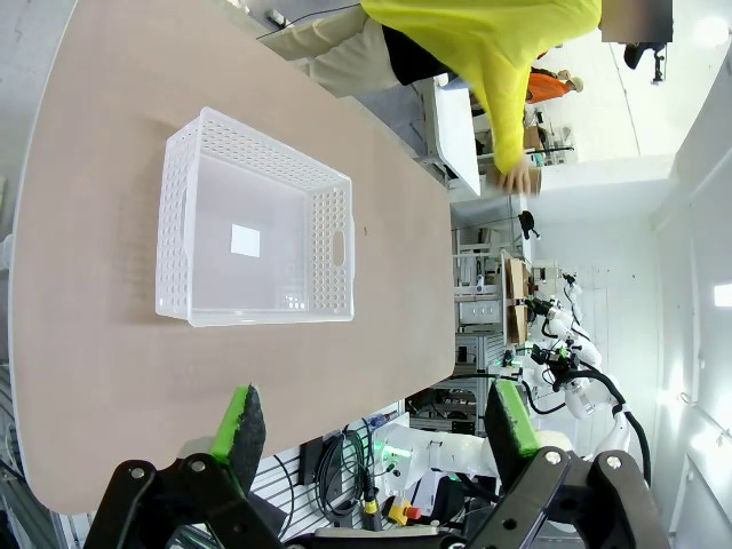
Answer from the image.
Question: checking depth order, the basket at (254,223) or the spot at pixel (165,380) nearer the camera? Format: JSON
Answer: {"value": "spot at pixel (165,380)"}

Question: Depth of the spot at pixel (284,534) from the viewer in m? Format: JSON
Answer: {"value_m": 0.728}

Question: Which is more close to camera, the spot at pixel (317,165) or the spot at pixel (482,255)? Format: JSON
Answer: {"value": "spot at pixel (317,165)"}

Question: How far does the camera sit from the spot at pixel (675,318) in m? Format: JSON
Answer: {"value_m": 3.659}

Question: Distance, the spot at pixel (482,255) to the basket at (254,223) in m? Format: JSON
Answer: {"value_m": 3.725}

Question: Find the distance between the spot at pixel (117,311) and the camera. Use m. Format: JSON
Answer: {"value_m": 0.350}

